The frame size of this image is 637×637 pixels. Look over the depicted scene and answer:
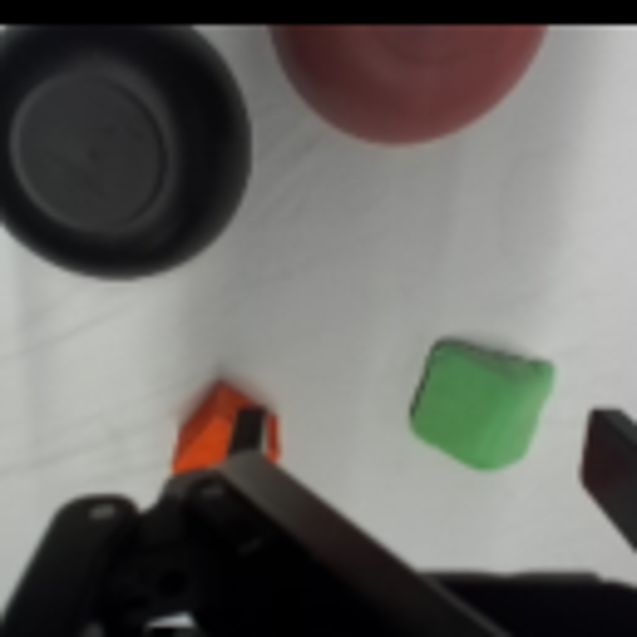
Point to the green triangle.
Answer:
(481,402)

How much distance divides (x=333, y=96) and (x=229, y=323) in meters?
0.17

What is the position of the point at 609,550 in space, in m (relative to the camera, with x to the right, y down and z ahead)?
(0.261, 0.209, 0.532)

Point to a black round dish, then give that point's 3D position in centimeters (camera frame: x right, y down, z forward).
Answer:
[111, 150], at (-11.4, -9.2, 33.0)

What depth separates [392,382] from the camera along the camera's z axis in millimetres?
461

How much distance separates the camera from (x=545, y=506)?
511 mm

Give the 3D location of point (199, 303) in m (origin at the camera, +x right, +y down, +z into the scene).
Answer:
(-0.085, -0.010, 0.427)

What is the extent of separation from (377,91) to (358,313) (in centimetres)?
15.3

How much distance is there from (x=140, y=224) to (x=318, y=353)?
0.16 metres

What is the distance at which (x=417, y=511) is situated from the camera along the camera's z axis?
500 millimetres

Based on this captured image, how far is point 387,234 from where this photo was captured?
0.42 metres

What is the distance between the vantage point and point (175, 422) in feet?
1.49

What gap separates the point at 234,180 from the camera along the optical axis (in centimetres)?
38.2

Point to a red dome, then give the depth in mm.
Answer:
[407,76], 364 mm

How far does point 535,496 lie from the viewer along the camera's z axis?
0.51 metres

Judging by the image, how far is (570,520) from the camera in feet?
1.70

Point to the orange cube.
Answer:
(224, 432)

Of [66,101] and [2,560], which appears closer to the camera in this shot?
[66,101]

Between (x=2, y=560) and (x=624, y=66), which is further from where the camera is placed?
(x=2, y=560)

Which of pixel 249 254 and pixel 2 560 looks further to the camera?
pixel 2 560

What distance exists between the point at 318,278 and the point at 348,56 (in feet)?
0.48
